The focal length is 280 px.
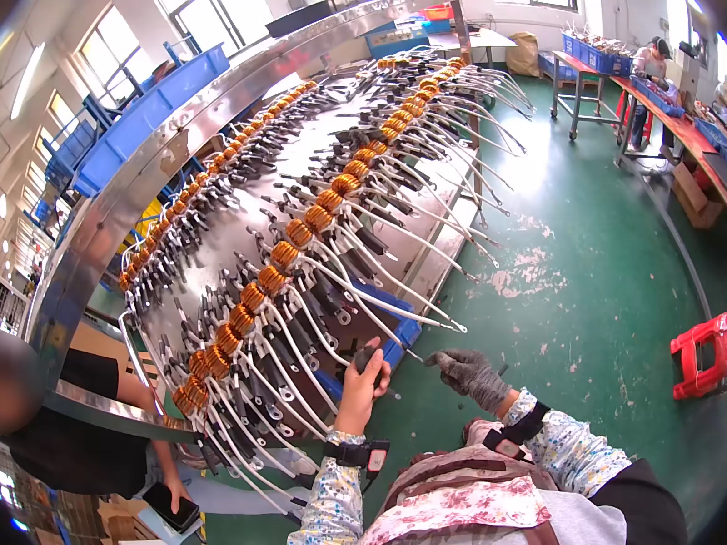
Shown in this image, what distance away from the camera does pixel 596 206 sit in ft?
4.548

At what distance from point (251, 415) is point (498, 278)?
4.521 feet

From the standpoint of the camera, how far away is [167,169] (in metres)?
0.251

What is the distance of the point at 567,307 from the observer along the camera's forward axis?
3.905 feet

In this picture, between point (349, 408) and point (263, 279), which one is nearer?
point (349, 408)

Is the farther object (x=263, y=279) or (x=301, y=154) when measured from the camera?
(x=301, y=154)

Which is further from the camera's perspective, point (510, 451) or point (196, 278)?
point (196, 278)

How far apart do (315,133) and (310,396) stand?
2.982ft

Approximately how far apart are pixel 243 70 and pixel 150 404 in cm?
73.1

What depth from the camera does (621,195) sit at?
134.9 centimetres

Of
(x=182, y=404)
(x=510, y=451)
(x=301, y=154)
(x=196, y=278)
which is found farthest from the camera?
(x=301, y=154)

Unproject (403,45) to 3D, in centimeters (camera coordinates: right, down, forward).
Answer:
(33.7, -189.8, 174.6)

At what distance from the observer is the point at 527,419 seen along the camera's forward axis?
0.974 ft

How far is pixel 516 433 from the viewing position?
306mm

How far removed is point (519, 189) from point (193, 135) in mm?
2020

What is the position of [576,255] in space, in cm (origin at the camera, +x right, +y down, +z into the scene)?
(126.9, -10.1, 130.9)

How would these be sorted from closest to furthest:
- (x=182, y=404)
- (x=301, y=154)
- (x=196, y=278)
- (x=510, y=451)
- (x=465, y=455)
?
(x=510, y=451) < (x=465, y=455) < (x=182, y=404) < (x=196, y=278) < (x=301, y=154)

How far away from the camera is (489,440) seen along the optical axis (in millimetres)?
320

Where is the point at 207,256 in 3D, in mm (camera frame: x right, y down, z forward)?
(-490, -51, 778)

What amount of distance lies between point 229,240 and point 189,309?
9.37 inches

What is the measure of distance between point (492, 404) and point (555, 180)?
6.657 ft

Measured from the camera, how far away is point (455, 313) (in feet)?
4.668

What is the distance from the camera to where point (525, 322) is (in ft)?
4.073
